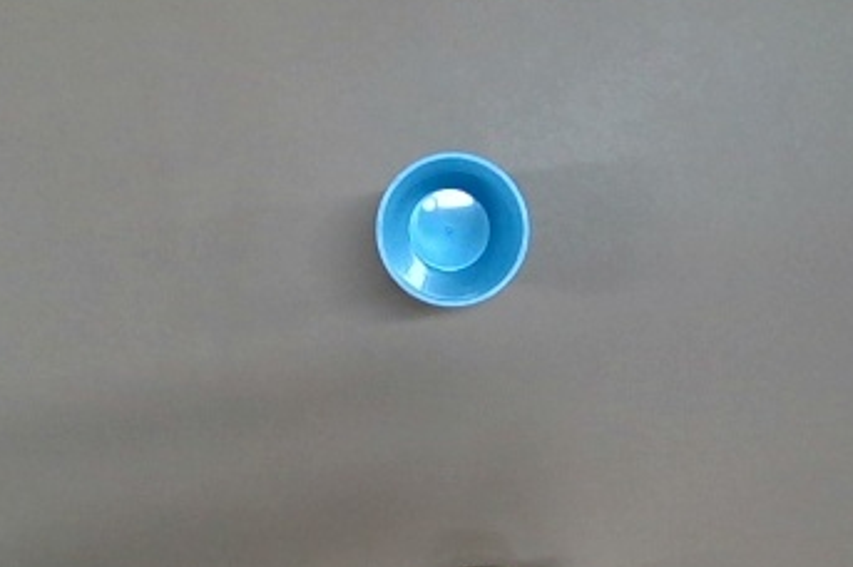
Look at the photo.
The depth of the blue cup at (451, 217) is 60.3 centimetres.
To fit around the blue cup at (451, 217), the fingers should spread 8.9 centimetres.
